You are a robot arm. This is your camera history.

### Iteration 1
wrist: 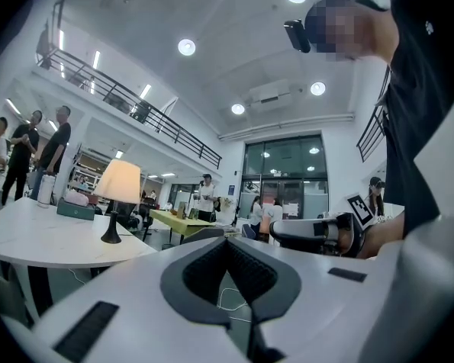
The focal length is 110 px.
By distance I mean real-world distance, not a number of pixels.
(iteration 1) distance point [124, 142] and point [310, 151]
Roughly 7.04 m.

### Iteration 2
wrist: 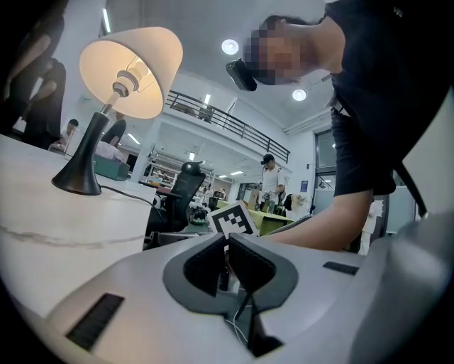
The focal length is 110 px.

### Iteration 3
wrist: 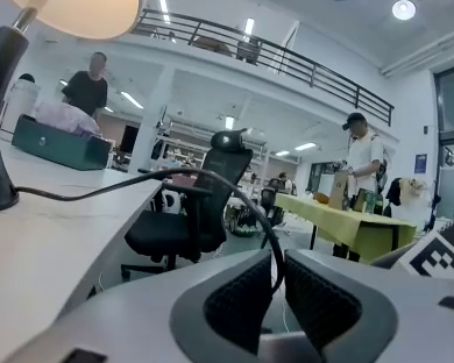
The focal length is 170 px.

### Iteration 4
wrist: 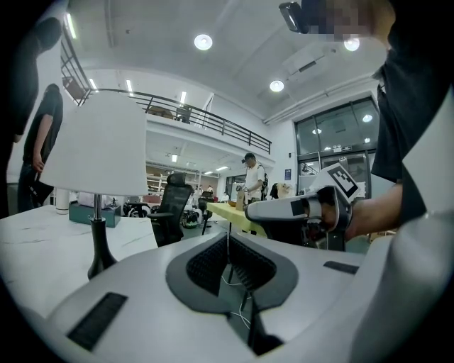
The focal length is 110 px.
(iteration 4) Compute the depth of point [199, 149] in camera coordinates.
Roughly 3.85 m.
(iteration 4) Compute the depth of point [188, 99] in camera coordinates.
Roughly 4.61 m.
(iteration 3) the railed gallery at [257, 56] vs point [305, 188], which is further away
Point [305, 188].
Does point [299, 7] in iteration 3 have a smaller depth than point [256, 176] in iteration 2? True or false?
True.
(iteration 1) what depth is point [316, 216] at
Roughly 3.41 m.
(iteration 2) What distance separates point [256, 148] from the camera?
Roughly 3.66 m.
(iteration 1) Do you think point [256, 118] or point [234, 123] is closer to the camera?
Point [256, 118].
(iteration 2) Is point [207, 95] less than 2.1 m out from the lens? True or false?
False.
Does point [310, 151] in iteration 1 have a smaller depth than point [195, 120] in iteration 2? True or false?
False.
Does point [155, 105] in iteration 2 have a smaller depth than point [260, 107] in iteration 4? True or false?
True.
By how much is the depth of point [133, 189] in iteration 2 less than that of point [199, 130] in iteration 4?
2.69 m.
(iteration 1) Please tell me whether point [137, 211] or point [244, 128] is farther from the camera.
Point [244, 128].
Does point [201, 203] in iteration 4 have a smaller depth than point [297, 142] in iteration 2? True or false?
True.
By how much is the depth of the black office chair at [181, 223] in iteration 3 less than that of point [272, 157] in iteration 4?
3.56 m.
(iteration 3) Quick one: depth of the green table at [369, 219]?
Roughly 0.78 m.
